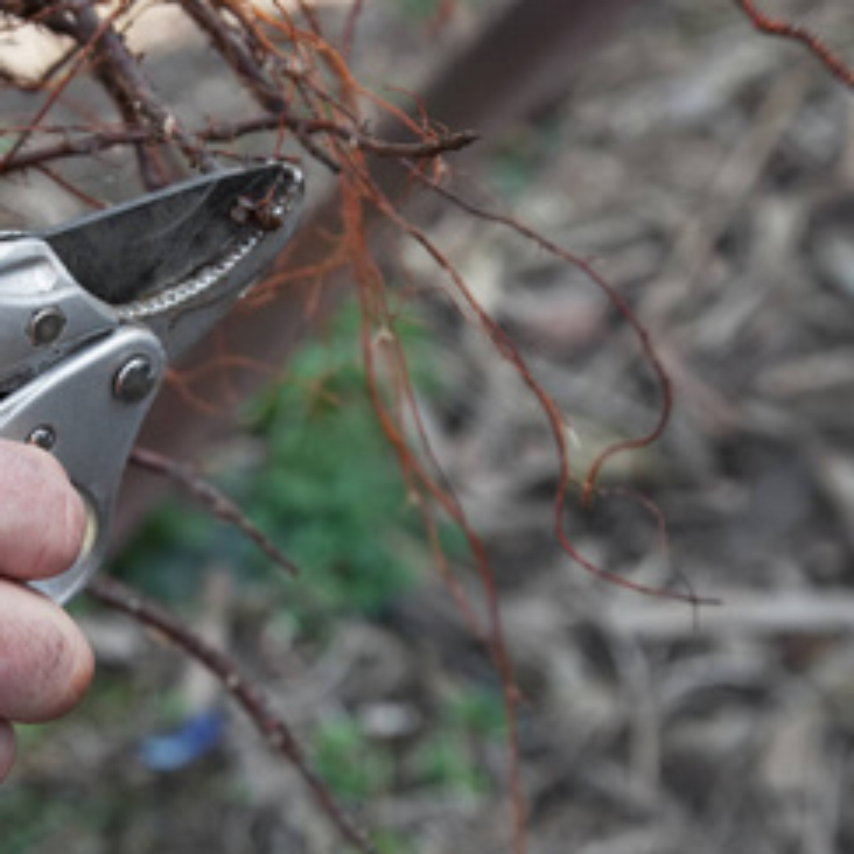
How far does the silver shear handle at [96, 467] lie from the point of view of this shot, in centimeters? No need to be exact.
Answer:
51 cm.
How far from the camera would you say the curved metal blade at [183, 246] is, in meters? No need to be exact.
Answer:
0.50 m.
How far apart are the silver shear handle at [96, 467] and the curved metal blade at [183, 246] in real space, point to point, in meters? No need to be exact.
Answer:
0.05 m.
